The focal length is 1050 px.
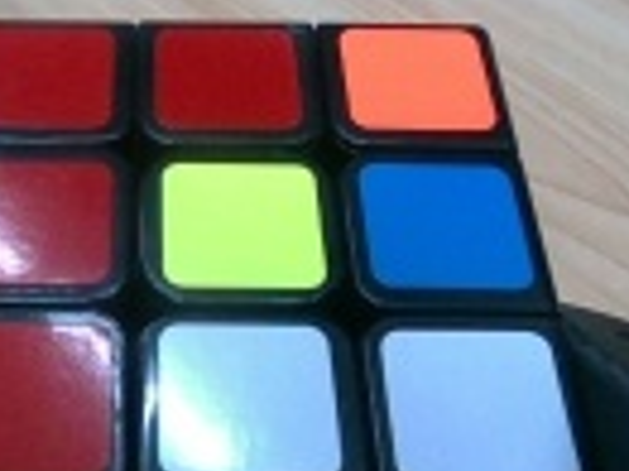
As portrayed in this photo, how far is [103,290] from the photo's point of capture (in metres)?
0.080

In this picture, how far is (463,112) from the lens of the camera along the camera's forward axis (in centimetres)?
9.8

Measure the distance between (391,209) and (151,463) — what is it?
0.031 metres

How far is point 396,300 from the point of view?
0.083m

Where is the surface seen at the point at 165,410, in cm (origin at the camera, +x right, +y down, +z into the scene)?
(-1.1, 1.3, 7.4)

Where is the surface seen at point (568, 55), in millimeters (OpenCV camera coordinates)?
(51, -37, 233)

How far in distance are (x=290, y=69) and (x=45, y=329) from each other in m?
0.036

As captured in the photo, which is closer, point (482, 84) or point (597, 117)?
point (482, 84)

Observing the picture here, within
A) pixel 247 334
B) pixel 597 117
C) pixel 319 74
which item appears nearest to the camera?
pixel 247 334

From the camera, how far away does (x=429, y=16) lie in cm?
23.5

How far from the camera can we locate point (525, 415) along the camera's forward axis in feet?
0.259

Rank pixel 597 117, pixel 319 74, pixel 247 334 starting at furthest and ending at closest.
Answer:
pixel 597 117
pixel 319 74
pixel 247 334

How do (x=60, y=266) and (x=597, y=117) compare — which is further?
(x=597, y=117)

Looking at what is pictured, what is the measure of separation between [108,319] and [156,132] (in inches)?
0.79

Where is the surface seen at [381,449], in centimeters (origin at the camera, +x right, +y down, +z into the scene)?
(0.5, 1.5, 7.5)

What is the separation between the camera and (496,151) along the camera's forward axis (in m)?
0.096

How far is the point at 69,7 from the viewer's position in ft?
0.736

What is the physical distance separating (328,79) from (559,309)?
29 millimetres

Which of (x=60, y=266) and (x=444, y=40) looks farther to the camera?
(x=444, y=40)

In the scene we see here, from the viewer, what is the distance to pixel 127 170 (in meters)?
0.088

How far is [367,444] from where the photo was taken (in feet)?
0.246

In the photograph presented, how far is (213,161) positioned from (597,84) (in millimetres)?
154
